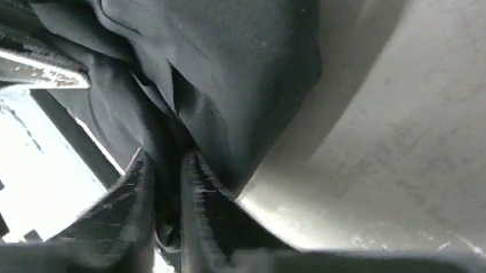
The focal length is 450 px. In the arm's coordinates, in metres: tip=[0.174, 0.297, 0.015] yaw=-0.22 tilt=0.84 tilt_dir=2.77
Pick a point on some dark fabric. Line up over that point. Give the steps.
Dark fabric: pixel (187, 17)
Going straight down, the gripper lands at: (187, 145)
Error right in the image ≈ 0.016 m
Error up in the image ≈ 0.066 m
Image right, in the arm's axes = (cos(yaw), sin(yaw)) = (cos(-0.22), sin(-0.22)) = (0.976, -0.218)
Image up, in the arm's axes = (-sin(yaw), cos(yaw)) = (0.218, 0.976)
Move = error right × image right + error up × image up = 0.016 × (0.976, -0.218) + 0.066 × (0.218, 0.976) = (0.030, 0.061) m
Target = tip + move = (0.174, 0.297) + (0.030, 0.061) = (0.204, 0.358) m
Distance to move = √(0.030² + 0.061²) = 0.068 m
Lined up to begin with (within 0.02 m)? 0.068 ≥ 0.02, so no
